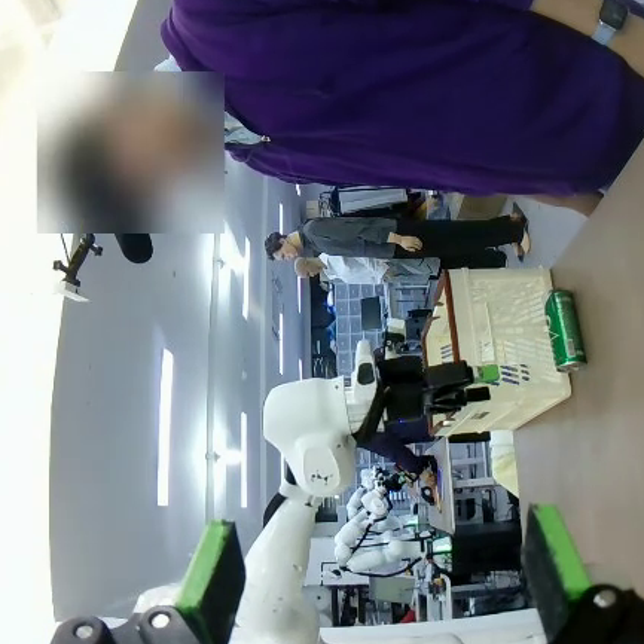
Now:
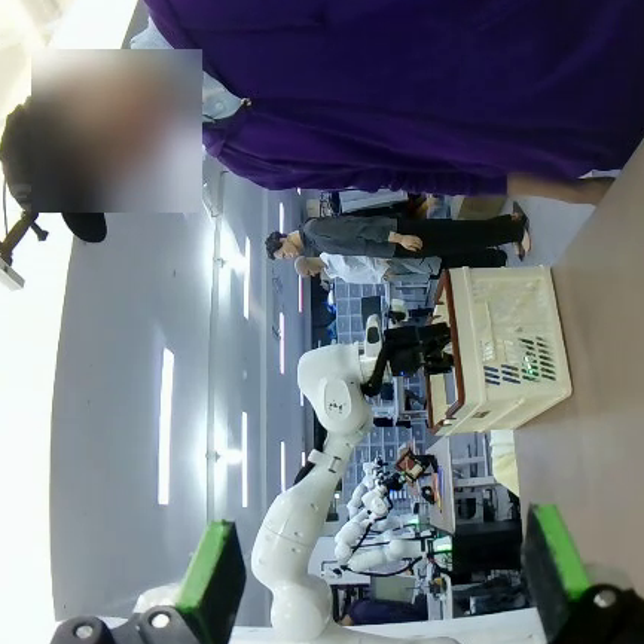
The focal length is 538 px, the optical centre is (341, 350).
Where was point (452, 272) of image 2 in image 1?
[452, 274]
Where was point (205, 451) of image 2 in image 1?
[205, 452]
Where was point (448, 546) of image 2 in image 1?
[447, 547]
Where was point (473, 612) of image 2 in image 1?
[473, 612]
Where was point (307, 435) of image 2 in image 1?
hidden
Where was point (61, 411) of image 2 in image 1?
[61, 411]
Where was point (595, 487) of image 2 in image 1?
[595, 487]
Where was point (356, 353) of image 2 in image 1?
moved
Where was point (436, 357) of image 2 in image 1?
moved
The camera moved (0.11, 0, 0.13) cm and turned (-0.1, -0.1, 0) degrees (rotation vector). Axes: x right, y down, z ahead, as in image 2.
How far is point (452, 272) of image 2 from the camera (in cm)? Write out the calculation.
Same point in image 1: (452, 274)
Lens distortion: small
Corrected for the turn = (452, 274) rotated by (0.1, 0.1, 0) degrees = (453, 273)
Disparity in x = 453 - 452 = 1 px, too small to triangulate
Depth by eye ≈ 93.7 cm
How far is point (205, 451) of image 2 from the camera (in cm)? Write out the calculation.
Same point in image 1: (205, 452)
Lens distortion: small
Corrected for the turn = (205, 452) rotated by (0.1, 0.1, 0) degrees = (206, 451)
Disparity in x = 206 - 205 = 1 px, too small to triangulate
Depth by eye ≈ 336.3 cm
